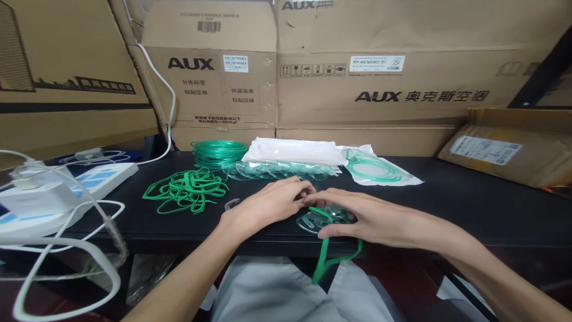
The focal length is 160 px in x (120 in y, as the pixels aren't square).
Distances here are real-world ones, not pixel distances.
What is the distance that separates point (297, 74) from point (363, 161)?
1.289 ft

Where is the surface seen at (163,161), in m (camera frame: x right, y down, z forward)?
(-0.408, 0.000, 0.508)

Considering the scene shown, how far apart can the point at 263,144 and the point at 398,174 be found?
387mm

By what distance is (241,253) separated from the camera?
345mm

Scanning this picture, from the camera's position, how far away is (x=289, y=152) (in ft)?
1.471

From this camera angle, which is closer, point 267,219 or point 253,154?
point 267,219

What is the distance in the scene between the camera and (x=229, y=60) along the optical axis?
404mm

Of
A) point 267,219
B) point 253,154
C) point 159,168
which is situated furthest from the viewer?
point 159,168

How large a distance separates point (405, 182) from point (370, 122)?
0.264 metres

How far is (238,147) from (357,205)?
1.272 ft

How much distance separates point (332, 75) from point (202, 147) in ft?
1.491

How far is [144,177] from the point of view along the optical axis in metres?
0.402

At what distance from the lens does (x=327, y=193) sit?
0.229 m

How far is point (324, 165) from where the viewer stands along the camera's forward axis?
1.211 ft

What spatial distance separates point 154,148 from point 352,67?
69.7 cm

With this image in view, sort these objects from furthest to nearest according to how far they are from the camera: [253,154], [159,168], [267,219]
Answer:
[159,168] > [253,154] > [267,219]

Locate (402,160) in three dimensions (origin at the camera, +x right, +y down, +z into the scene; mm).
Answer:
(469, -5, 637)

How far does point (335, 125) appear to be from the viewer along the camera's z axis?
1.683 feet

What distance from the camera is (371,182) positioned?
36.2cm

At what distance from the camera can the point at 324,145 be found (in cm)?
50.6

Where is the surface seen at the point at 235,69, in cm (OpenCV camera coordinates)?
(-14.1, -33.8, 41.7)

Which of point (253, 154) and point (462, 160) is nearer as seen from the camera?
point (253, 154)
